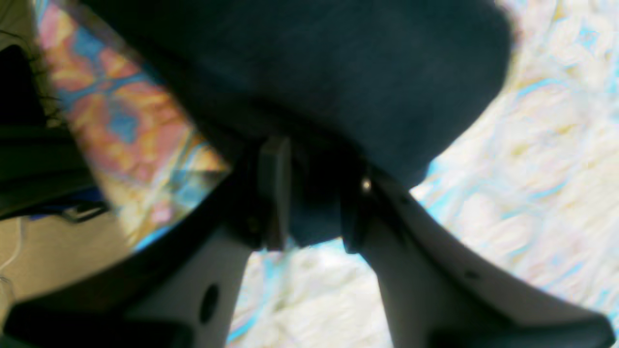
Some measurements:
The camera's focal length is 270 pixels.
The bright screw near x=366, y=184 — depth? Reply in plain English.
The distance from the camera to the bright screw near x=366, y=184 is 9.1 cm.

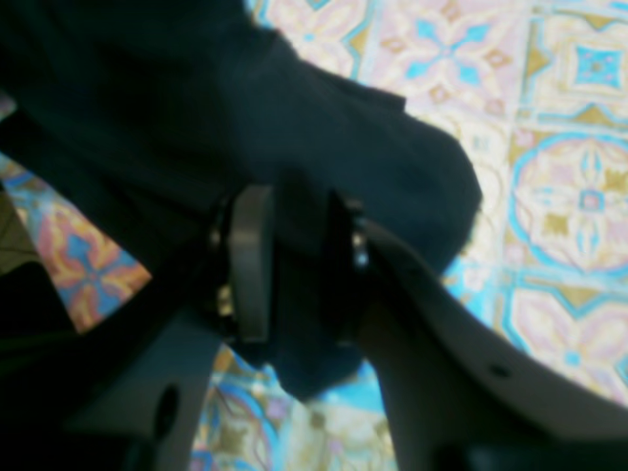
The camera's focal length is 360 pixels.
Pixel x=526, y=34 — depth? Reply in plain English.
The distance from the camera to pixel x=526, y=34 is 23.0 cm.

